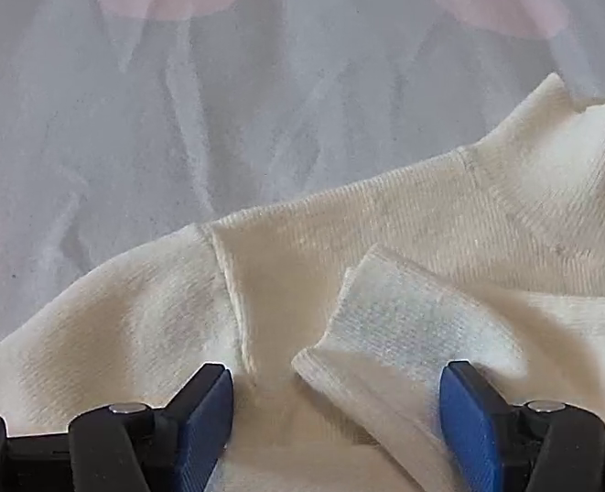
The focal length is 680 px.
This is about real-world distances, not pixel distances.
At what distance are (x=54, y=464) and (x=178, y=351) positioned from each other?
7.5 cm

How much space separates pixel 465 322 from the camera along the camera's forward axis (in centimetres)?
15.4

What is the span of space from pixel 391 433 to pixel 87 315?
0.270 feet

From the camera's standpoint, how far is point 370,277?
0.529ft

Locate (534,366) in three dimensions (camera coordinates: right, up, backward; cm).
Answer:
(5.3, -2.8, -14.9)

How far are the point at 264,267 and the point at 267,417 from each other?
0.136ft

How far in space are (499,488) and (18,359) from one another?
0.123 metres

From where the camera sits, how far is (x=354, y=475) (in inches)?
5.81

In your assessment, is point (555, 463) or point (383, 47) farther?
point (383, 47)

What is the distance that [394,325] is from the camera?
0.156 m

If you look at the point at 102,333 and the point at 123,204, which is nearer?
the point at 102,333

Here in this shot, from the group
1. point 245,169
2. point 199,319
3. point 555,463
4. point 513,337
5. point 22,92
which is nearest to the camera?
point 555,463

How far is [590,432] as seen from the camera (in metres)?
0.091

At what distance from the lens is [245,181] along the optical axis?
213 mm

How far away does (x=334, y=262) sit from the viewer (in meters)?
0.186

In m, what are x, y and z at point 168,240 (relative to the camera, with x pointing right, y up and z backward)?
(-0.036, 0.001, -0.181)

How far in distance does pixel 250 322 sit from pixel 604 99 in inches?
6.51

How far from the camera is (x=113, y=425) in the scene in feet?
0.321

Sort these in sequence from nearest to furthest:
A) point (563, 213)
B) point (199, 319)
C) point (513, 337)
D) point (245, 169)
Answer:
point (513, 337), point (199, 319), point (563, 213), point (245, 169)

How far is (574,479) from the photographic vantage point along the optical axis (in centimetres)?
7.8

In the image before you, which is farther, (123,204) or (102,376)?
(123,204)

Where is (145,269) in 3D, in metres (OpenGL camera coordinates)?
(-0.042, -0.006, -0.177)

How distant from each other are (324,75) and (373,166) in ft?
0.164
